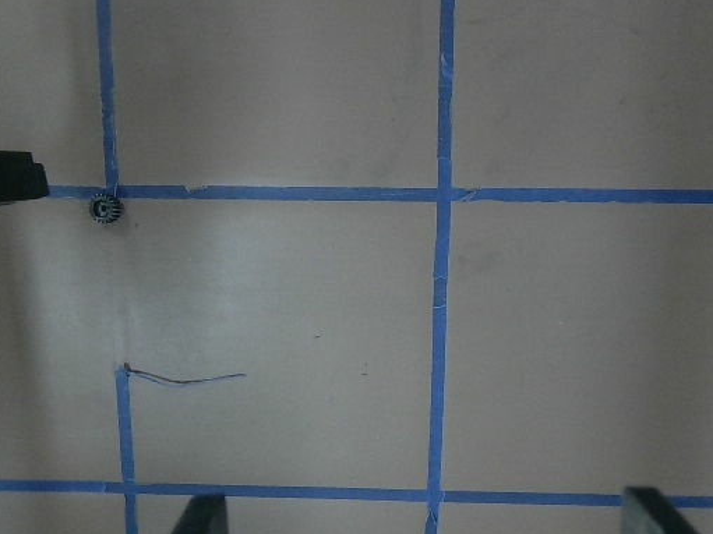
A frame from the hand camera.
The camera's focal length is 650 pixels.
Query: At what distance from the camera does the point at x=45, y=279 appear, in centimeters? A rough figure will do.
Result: 49 cm.
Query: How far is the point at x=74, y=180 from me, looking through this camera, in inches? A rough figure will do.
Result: 19 in.
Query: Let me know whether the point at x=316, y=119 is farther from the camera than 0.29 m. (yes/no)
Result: Yes.
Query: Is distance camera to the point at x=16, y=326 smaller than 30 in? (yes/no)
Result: Yes.
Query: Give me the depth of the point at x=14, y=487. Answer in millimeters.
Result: 523 mm.
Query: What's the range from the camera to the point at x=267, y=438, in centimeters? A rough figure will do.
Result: 51 cm.
